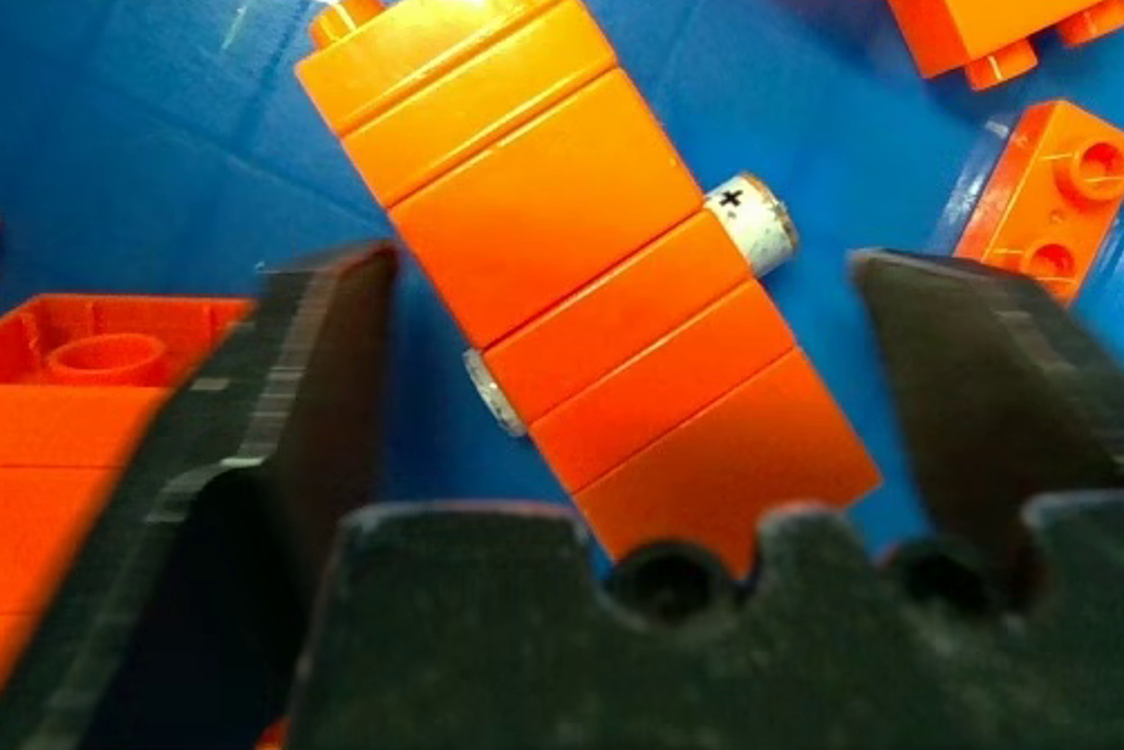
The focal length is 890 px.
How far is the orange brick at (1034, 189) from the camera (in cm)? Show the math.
Actual size ≈ 1.7 cm
Edge pixels: (994, 169), (1108, 226)
Size in pixels = √((1108 − 994)² + (226 − 169)²) = 127 px
Depth = focal length × actual size ÷ size in pixels = 890 × 1.7 ÷ 127 = 11.9 cm
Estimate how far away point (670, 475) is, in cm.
9.5
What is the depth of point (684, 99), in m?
0.121
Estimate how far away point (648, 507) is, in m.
0.095
